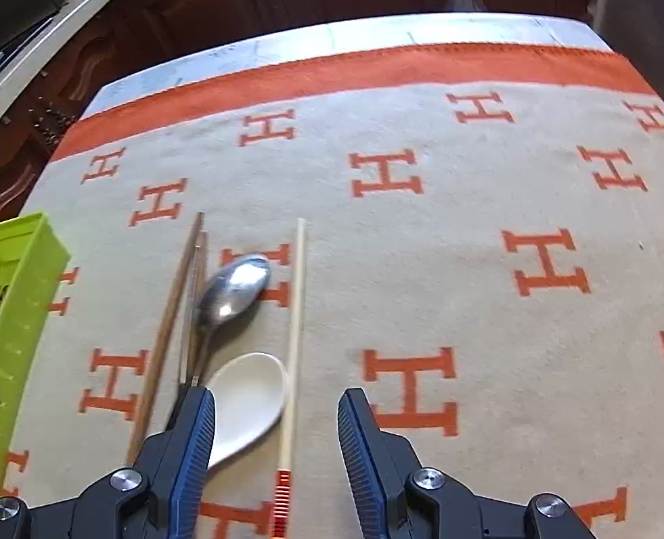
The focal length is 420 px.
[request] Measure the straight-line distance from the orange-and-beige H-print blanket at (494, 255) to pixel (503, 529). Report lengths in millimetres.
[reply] ~181 millimetres
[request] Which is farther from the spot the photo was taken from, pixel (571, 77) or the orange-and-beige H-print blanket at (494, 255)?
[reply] Pixel (571, 77)
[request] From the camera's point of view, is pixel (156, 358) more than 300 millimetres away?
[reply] Nope
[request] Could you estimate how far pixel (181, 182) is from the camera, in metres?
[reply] ~0.314 metres
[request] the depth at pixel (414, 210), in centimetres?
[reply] ~25.5 centimetres
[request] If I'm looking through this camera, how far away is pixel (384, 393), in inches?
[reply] ~7.7 inches
